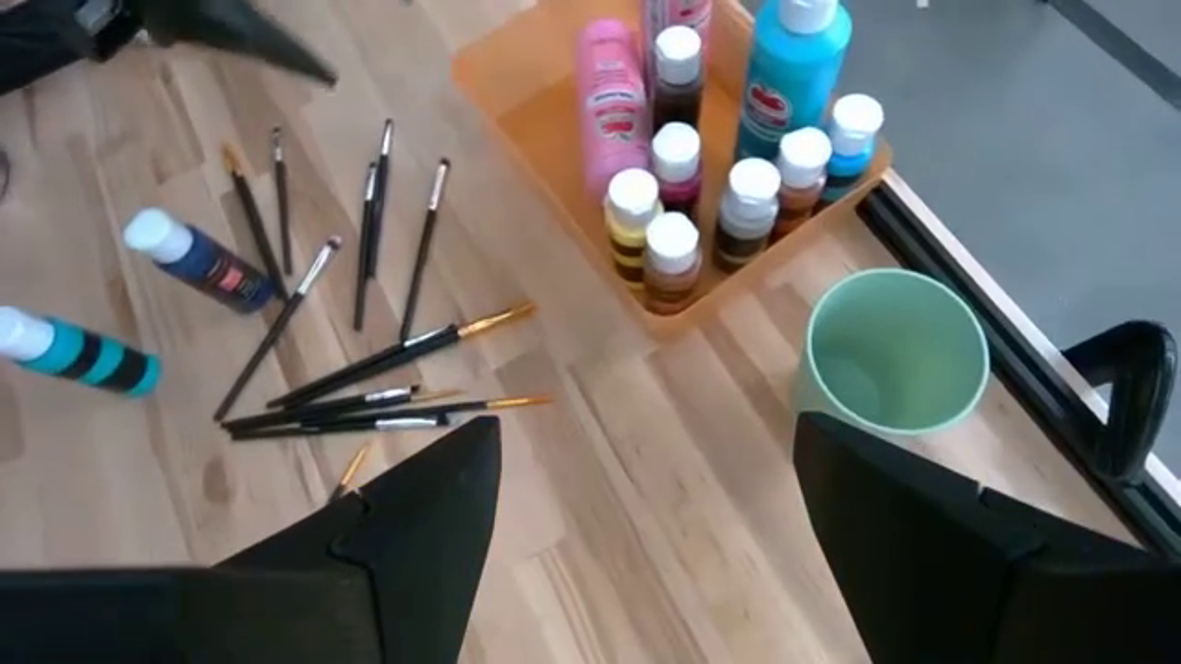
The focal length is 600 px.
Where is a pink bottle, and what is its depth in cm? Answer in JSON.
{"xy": [613, 109], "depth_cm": 40.9}
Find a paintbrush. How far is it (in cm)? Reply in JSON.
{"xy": [329, 248], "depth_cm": 44.7}
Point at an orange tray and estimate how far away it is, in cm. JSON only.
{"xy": [513, 67], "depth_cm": 45.3}
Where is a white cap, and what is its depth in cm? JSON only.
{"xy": [157, 237], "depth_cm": 34.9}
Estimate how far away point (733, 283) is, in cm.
35.1
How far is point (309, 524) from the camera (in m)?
0.065
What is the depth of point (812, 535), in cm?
35.3
